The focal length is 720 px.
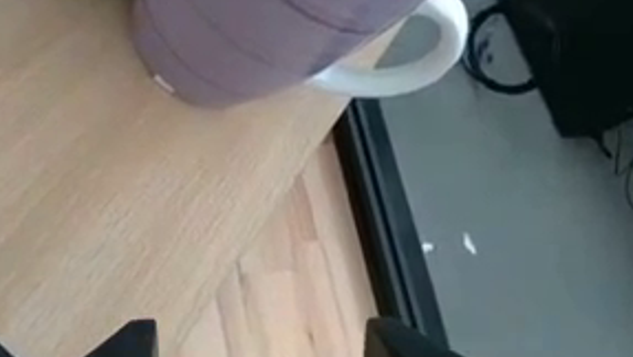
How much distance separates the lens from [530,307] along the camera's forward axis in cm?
209.9

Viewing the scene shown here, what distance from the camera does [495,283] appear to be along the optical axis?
2.048 meters

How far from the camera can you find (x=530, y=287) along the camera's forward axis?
213.7 centimetres

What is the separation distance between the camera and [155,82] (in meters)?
0.277

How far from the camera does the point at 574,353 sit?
7.021 ft

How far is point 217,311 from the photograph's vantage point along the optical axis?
42.7 cm

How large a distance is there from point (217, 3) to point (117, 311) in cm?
10.4

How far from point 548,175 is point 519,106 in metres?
0.248

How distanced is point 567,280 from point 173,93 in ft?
7.115

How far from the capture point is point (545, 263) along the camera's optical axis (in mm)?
2241

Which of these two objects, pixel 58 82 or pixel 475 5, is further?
pixel 475 5

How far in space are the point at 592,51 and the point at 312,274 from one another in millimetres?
2213

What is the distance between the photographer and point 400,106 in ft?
6.923

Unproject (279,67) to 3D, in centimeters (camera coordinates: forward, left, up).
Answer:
(24.2, 1.4, 3.7)

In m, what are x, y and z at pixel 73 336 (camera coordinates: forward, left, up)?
(0.214, 0.076, -0.050)

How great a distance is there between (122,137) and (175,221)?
0.037 metres

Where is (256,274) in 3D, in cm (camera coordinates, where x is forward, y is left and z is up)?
(45.9, 4.0, -6.2)

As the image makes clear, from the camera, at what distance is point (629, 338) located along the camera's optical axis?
7.689ft

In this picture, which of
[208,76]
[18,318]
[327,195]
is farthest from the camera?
[327,195]

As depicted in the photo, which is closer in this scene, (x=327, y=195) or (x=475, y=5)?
(x=327, y=195)

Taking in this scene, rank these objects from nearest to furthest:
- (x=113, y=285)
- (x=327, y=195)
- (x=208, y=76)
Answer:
(x=113, y=285) → (x=208, y=76) → (x=327, y=195)

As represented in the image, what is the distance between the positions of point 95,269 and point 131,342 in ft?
0.482

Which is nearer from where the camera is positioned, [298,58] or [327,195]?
[298,58]
